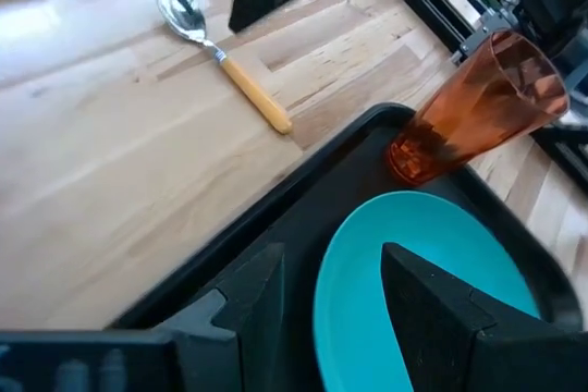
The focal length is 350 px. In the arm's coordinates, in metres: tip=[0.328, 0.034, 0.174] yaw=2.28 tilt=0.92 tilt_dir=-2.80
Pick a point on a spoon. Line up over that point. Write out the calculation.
Spoon: at (178, 17)
Spot straight below the gripper: (212, 333)
Gap right in the image ≈ -0.074 m
Gap up in the image ≈ 0.288 m
Image right, in the arm's axes = (cos(yaw), sin(yaw)) = (cos(2.28), sin(2.28)) = (-0.651, 0.759)
Image up, in the arm's axes = (-sin(yaw), cos(yaw)) = (-0.759, -0.651)
Move = gap right × image right + gap up × image up = -0.074 × (-0.651, 0.759) + 0.288 × (-0.759, -0.651) = (-0.170, -0.244) m
Goal = tip + move = (0.328, 0.034) + (-0.170, -0.244) = (0.158, -0.210) m
Distance to move = √((-0.170)² + (-0.244)²) = 0.297 m
Lined up already (within 0.02 m)? 0.297 ≥ 0.02, so no
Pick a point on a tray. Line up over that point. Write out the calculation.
Tray: at (294, 219)
Spot straight below the gripper: (212, 333)
Gap right in the image ≈ 0.060 m
Gap up in the image ≈ 0.100 m
Image right, in the arm's axes = (cos(yaw), sin(yaw)) = (cos(2.28), sin(2.28)) = (-0.651, 0.759)
Image up, in the arm's axes = (-sin(yaw), cos(yaw)) = (-0.759, -0.651)
Move = gap right × image right + gap up × image up = 0.060 × (-0.651, 0.759) + 0.100 × (-0.759, -0.651) = (-0.115, -0.020) m
Goal = tip + move = (0.328, 0.034) + (-0.115, -0.020) = (0.213, 0.014) m
Distance to move = √((-0.115)² + (-0.020)²) = 0.117 m
Lined up already (within 0.02 m)? 0.117 ≥ 0.02, so no
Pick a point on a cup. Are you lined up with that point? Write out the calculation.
Cup: at (502, 97)
Spot straight below the gripper: (212, 333)
Gap right in the image ≈ 0.176 m
Gap up in the image ≈ 0.167 m
Image right, in the arm's axes = (cos(yaw), sin(yaw)) = (cos(2.28), sin(2.28)) = (-0.651, 0.759)
Image up, in the arm's axes = (-sin(yaw), cos(yaw)) = (-0.759, -0.651)
Move = gap right × image right + gap up × image up = 0.176 × (-0.651, 0.759) + 0.167 × (-0.759, -0.651) = (-0.241, 0.025) m
Goal = tip + move = (0.328, 0.034) + (-0.241, 0.025) = (0.087, 0.059) m
Distance to move = √((-0.241)² + 0.025²) = 0.242 m
Lined up (within 0.02 m)? 0.242 ≥ 0.02, so no
